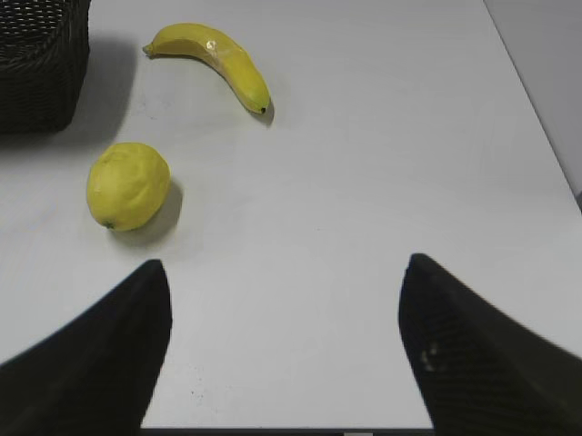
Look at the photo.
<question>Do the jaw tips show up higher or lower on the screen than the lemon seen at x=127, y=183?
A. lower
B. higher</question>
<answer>A.</answer>
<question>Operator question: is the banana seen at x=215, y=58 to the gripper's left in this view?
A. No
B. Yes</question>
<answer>B.</answer>
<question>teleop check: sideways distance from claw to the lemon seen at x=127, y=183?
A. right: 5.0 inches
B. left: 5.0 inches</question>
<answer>B.</answer>
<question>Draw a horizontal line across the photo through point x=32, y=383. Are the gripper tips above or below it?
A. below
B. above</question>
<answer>B.</answer>
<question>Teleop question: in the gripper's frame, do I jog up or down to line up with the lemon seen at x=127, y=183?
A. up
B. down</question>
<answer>B.</answer>
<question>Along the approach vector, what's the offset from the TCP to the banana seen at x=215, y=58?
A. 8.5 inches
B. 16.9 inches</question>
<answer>B.</answer>
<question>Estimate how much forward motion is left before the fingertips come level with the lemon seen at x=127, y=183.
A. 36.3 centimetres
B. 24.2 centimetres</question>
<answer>B.</answer>
